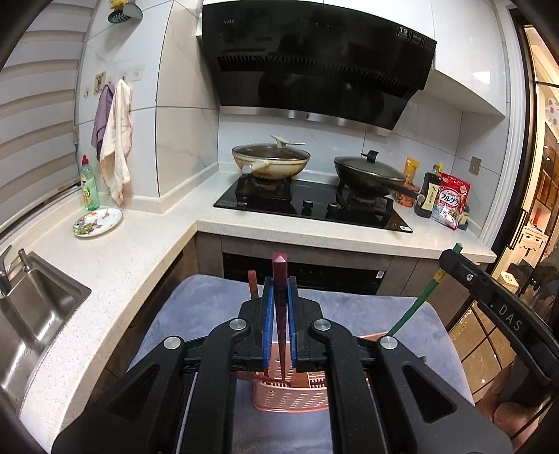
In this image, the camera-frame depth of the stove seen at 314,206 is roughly 82 centimeters.
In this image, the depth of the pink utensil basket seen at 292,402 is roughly 22 centimeters.
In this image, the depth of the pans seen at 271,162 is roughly 73 centimeters.
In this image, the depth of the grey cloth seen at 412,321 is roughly 43 centimeters.
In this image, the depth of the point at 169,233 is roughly 56 centimeters.
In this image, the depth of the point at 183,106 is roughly 65 centimeters.
